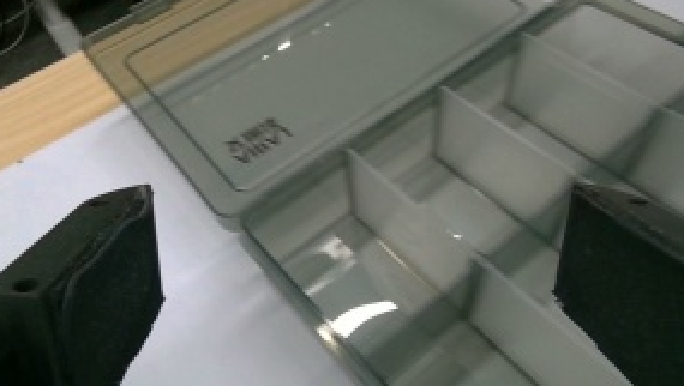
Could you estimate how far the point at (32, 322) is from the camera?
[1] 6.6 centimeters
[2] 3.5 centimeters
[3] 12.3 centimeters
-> 1
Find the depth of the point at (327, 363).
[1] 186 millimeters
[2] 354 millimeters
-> 1
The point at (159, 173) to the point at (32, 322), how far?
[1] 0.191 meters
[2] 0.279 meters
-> 1
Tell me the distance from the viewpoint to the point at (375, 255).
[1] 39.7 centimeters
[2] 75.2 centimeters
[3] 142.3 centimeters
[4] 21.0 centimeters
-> 4
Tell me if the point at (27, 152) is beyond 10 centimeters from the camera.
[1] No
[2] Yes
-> 2
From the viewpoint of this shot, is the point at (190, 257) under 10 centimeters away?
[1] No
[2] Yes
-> 1
